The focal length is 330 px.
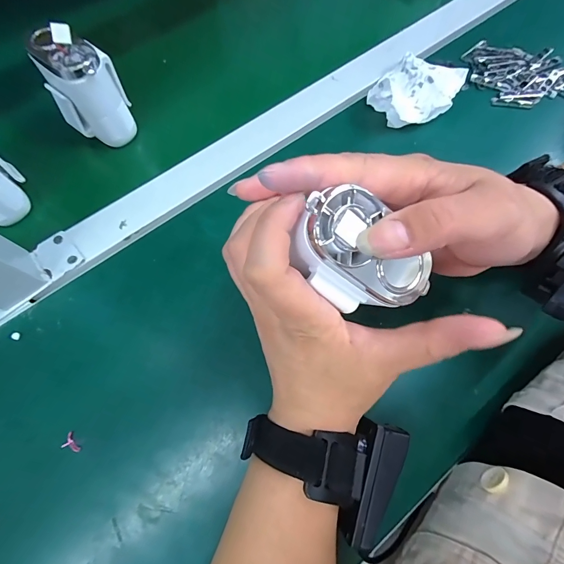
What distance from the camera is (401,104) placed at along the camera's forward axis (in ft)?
1.150

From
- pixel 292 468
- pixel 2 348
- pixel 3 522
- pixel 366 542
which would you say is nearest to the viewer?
pixel 292 468

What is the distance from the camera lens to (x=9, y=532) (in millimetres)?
220

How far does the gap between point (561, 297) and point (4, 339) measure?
380 mm

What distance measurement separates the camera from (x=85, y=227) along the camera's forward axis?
0.968 feet

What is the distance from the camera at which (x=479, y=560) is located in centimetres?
15.9

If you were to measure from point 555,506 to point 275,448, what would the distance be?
13.8 centimetres

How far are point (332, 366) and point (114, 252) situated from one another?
0.730ft

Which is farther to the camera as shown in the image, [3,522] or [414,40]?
[414,40]

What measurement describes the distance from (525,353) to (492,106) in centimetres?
26.2

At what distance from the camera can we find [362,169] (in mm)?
148

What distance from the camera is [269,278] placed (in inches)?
5.38

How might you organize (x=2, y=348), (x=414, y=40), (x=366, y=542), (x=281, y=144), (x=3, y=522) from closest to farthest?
1. (x=366, y=542)
2. (x=3, y=522)
3. (x=2, y=348)
4. (x=281, y=144)
5. (x=414, y=40)

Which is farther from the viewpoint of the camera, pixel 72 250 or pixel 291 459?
pixel 72 250

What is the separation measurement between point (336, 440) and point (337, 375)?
4.4 cm

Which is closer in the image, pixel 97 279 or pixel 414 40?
pixel 97 279

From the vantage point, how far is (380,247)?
0.142 meters

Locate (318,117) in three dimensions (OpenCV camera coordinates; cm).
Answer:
(3.8, -17.2, 34.4)

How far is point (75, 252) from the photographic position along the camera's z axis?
28.4cm

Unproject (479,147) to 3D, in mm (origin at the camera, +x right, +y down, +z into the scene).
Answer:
(200, -136, 334)

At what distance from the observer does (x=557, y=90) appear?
0.355 metres

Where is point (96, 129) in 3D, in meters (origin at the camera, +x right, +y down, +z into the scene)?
(-0.176, -0.144, 0.312)

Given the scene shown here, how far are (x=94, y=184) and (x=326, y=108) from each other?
25.6 cm
